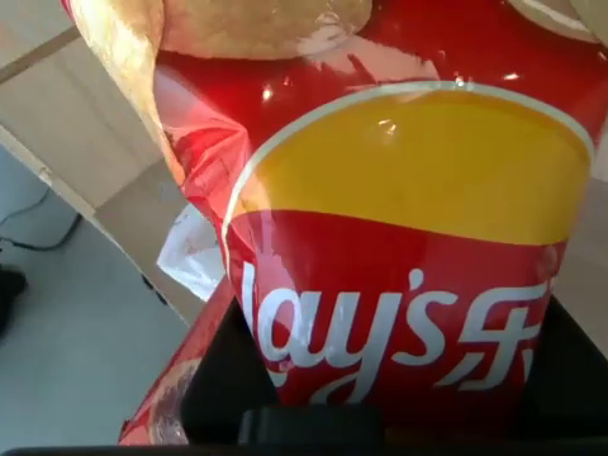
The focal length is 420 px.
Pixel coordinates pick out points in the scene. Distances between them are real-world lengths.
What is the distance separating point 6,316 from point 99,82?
1298 millimetres

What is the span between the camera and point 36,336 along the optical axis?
1653 mm

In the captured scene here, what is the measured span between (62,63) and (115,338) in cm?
114.0

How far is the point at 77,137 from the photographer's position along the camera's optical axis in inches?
29.24

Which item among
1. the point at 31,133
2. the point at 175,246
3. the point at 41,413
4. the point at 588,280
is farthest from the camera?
the point at 41,413

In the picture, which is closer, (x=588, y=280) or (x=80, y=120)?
(x=588, y=280)

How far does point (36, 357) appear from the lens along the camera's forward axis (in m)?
1.59

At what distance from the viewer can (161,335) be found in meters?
1.53

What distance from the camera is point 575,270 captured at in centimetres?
44.8

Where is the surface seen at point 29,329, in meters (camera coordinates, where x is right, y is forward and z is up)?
(-1.041, 1.677, -0.390)

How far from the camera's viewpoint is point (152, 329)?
5.121 ft

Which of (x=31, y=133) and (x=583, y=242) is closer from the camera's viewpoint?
(x=583, y=242)

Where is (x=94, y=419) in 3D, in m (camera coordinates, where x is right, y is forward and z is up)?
(-0.663, 1.380, -0.612)

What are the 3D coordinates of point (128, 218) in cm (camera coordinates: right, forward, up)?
(-31.0, 77.0, 1.7)

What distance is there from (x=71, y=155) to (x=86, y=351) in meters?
1.06

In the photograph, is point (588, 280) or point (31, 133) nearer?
point (588, 280)

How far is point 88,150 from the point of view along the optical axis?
762 mm

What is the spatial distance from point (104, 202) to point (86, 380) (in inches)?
36.99

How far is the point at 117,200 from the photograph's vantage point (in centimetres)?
81.2

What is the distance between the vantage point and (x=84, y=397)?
144.1cm

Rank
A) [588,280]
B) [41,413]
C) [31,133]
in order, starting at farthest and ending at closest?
[41,413], [31,133], [588,280]

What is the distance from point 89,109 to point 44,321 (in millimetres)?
1273

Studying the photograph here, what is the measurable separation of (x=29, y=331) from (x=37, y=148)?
4.091 feet
